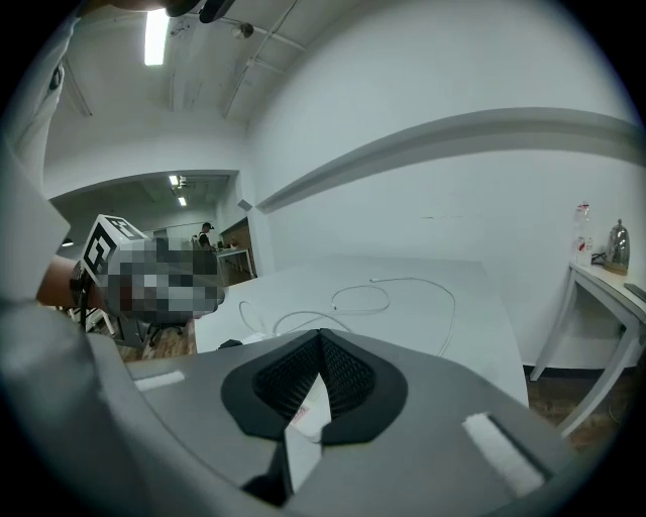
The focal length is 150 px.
**Guess how far the spot at pixel (209, 205) is from the lens. Tell me briefly.**
The depth is 529.5 cm.

**What's the straight distance from the spot at pixel (355, 181) over to the spot at pixel (416, 251)? Tell me briefly.**
Close to 69.4 cm.

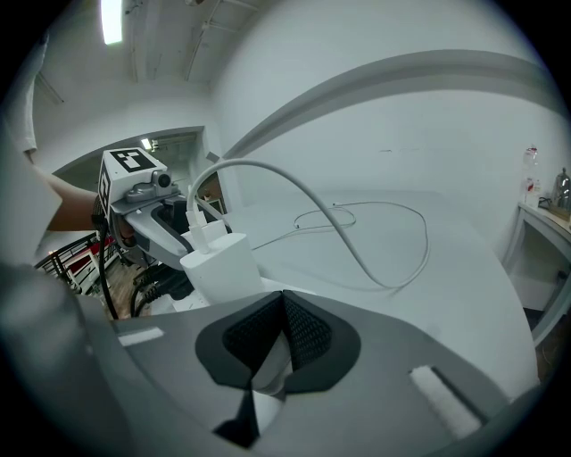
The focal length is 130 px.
**Guess how far the spot at pixel (234, 140) is from the lens. Tell me briefly.**
The depth is 163.0 cm.

**What's the straight distance from the spot at pixel (173, 149) over to the spot at pixel (165, 259)? Tell me briefly.**
Close to 659.6 cm.

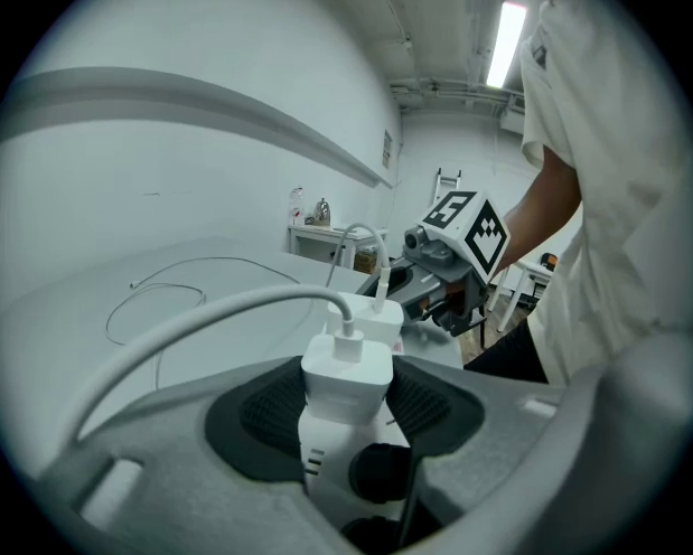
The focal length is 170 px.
**Guess how far the spot at pixel (259, 218) is from the lens. Tell me briefly.**
The depth is 101.2 cm.

**What's the straight distance from the spot at pixel (259, 218) over to the spot at pixel (281, 244)? Tell me briefly.**
Close to 28.2 cm.

